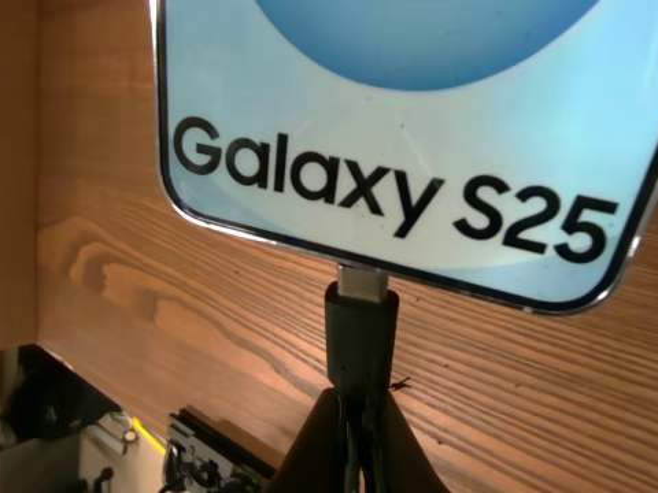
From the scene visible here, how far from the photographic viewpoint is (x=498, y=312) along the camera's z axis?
298mm

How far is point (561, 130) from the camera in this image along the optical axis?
51mm

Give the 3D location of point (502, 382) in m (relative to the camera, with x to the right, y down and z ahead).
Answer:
(0.120, 0.094, 0.299)

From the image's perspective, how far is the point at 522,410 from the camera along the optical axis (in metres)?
0.292

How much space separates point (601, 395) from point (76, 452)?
2.803m

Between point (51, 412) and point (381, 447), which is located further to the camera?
point (51, 412)

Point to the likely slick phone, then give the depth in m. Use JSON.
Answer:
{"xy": [444, 82], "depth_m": 0.054}

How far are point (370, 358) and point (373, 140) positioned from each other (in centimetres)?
4.2

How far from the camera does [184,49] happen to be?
65mm

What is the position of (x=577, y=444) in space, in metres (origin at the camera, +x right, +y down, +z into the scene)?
(0.159, 0.127, 0.272)

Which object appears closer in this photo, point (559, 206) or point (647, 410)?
point (559, 206)

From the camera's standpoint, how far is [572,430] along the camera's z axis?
274mm

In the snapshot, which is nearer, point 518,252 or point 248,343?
point 518,252

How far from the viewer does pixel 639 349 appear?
0.816 ft

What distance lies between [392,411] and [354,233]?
3.5 centimetres

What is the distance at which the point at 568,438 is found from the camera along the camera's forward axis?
0.904ft

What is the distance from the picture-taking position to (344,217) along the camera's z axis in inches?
2.53

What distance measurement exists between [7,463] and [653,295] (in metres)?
2.733
